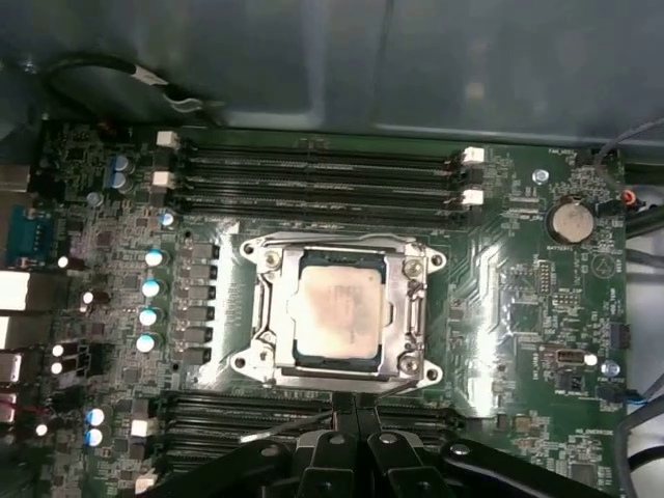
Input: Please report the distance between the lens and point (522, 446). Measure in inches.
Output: 7.8 in
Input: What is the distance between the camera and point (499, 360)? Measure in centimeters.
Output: 20.1 cm
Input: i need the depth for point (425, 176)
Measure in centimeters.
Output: 20.7 cm
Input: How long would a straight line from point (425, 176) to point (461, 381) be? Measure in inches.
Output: 4.0 in
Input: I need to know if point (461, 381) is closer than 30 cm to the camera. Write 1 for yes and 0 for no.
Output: 1
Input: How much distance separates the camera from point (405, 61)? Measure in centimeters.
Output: 15.0 cm
